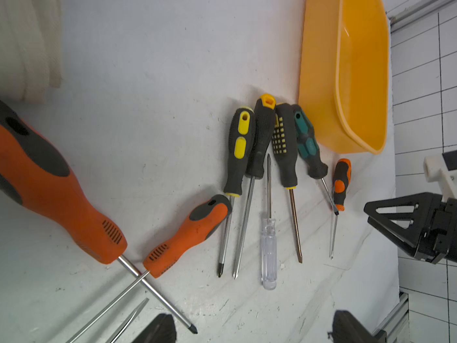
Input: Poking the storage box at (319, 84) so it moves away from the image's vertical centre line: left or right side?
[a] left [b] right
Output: a
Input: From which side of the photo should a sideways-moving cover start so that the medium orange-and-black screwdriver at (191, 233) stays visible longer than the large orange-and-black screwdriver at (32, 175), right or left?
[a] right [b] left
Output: b
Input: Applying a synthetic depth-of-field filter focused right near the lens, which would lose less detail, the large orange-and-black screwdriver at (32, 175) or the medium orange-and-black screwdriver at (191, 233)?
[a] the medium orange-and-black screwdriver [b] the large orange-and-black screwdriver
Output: b
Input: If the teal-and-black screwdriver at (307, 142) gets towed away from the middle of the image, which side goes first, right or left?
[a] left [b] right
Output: b
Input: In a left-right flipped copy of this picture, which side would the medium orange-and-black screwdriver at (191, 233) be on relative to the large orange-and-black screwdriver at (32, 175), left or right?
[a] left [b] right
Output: a
